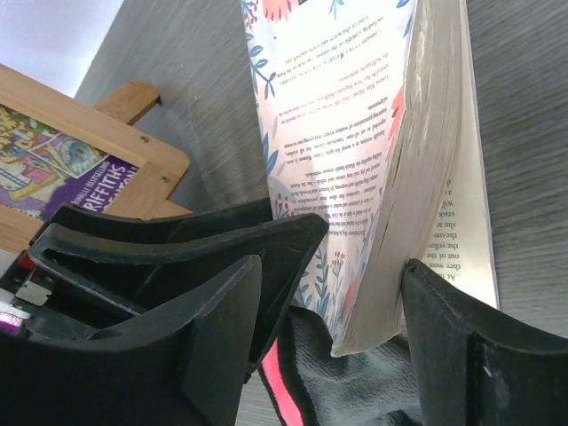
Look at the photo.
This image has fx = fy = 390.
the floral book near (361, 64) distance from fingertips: 91 millimetres
